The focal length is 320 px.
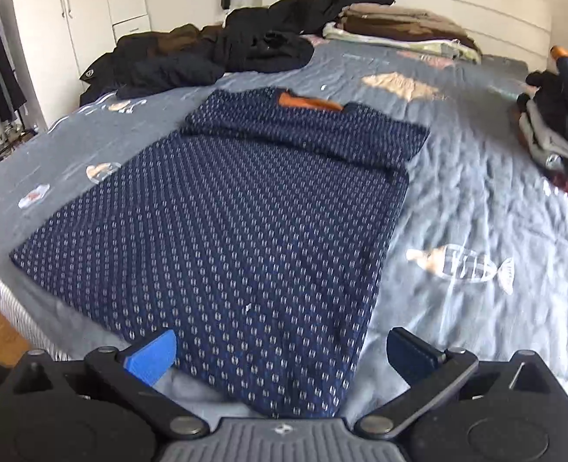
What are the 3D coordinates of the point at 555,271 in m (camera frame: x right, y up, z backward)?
(0.347, -0.044, -0.303)

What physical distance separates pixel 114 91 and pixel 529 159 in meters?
1.19

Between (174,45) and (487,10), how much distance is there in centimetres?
158.7

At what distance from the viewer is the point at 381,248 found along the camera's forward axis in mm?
338

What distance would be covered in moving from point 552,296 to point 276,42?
0.93 m

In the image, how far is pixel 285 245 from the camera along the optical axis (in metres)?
0.35

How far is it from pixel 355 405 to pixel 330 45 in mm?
1358

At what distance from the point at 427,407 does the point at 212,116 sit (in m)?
0.63

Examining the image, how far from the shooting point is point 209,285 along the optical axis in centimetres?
31.2

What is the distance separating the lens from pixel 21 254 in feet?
1.12

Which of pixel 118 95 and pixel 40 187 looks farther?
pixel 118 95

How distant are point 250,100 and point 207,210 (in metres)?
0.36

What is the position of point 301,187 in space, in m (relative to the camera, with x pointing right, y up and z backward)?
(0.024, 0.059, -0.440)

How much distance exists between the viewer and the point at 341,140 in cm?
51.1

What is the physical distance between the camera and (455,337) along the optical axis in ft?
0.85

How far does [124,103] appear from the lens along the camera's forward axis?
764 millimetres

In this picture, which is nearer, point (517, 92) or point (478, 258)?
point (478, 258)

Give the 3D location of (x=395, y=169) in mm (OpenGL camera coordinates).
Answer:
(163, 91, -452)

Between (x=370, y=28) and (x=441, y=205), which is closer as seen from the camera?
(x=441, y=205)

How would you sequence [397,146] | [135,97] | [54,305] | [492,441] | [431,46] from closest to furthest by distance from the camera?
[492,441], [54,305], [397,146], [135,97], [431,46]

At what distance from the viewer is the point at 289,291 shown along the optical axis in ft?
1.00

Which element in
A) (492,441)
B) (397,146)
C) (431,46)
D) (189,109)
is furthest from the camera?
(431,46)

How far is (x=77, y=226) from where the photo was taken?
39.3 cm
